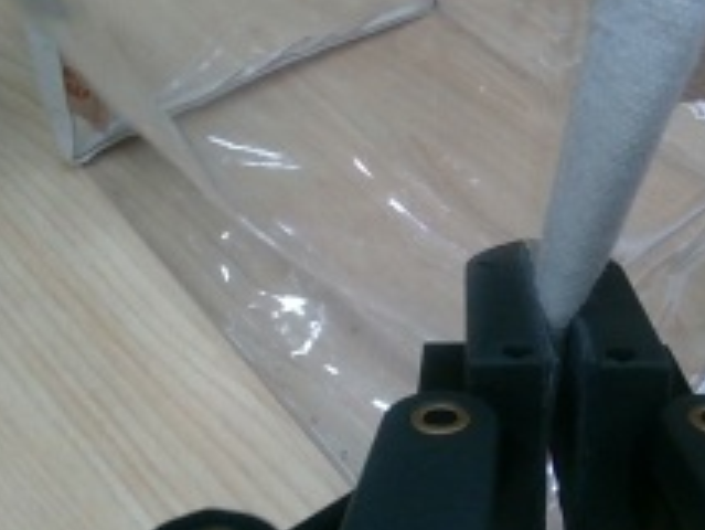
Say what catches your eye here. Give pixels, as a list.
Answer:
- woven band (627, 91)

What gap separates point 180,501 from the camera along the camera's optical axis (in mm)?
215

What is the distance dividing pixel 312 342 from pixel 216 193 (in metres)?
0.084

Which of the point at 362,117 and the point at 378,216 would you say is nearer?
the point at 378,216

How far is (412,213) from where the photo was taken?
0.286m

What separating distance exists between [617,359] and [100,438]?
0.189 m

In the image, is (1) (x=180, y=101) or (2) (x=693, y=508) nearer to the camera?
(2) (x=693, y=508)

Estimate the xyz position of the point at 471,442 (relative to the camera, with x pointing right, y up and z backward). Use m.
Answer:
(0.012, -0.017, -0.069)

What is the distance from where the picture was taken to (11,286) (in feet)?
0.896

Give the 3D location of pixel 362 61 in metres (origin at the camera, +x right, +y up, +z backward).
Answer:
(0.006, 0.100, -0.357)

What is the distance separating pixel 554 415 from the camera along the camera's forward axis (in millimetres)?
88

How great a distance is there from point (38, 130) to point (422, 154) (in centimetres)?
16.3

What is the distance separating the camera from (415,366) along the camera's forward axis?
0.787ft

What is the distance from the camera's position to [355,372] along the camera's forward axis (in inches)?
9.44

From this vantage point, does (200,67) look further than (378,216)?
Yes

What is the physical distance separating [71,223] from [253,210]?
6.7 cm

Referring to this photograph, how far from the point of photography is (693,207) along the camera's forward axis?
0.282 m

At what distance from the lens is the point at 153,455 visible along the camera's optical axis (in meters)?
0.225
